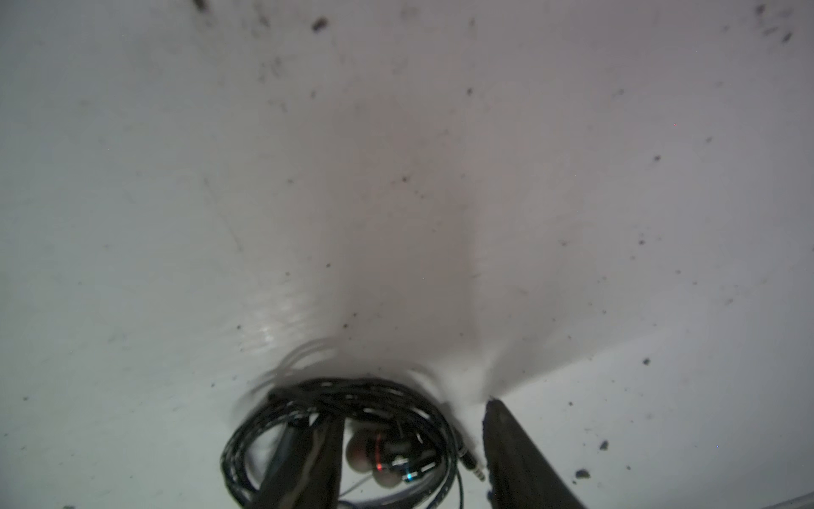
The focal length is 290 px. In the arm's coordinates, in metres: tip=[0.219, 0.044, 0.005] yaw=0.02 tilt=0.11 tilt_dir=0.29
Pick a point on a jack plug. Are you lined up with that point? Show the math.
Jack plug: pixel (472, 465)
Where the gripper would land: (410, 415)
Offset right in the image ≈ 0.025 m
Offset up in the image ≈ -0.033 m
Image right, in the arm's axes = (cos(yaw), sin(yaw)) = (cos(0.02), sin(0.02)) = (1.000, 0.020)
Image up, in the arm's axes = (-sin(yaw), cos(yaw)) = (-0.020, 1.000)
Move = offset right × image right + offset up × image up = 0.025 × (1.000, 0.020) + (-0.033) × (-0.020, 1.000) = (0.026, -0.033) m
Target = tip + move = (0.219, 0.044) + (0.026, -0.033) = (0.245, 0.011) m
Length of the move = √(0.026² + (-0.033)²) = 0.042 m
Lined up (within 0.02 m)? 0.042 ≥ 0.02, so no
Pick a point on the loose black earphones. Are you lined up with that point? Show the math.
Loose black earphones: pixel (365, 451)
Where the gripper would land: (410, 415)
Offset right in the image ≈ -0.016 m
Offset up in the image ≈ -0.009 m
Image right, in the arm's axes = (cos(yaw), sin(yaw)) = (cos(0.02), sin(0.02)) = (1.000, 0.020)
Image up, in the arm's axes = (-sin(yaw), cos(yaw)) = (-0.020, 1.000)
Move = offset right × image right + offset up × image up = -0.016 × (1.000, 0.020) + (-0.009) × (-0.020, 1.000) = (-0.016, -0.009) m
Target = tip + move = (0.219, 0.044) + (-0.016, -0.009) = (0.203, 0.035) m
Length of the move = √((-0.016)² + (-0.009)²) = 0.018 m
Lined up (within 0.02 m)? 0.018 < 0.02, so yes
